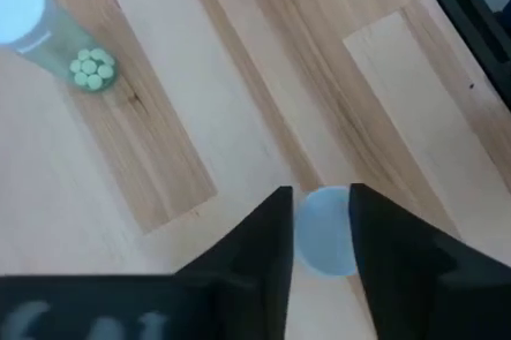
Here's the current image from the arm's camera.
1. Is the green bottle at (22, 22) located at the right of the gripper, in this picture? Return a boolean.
False
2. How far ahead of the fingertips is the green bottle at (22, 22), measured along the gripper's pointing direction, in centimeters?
2.7cm.
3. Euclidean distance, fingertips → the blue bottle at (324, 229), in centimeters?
0.8cm.
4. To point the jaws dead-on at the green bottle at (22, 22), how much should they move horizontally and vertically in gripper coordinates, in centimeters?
Left by 9.4cm and up by 4.9cm.
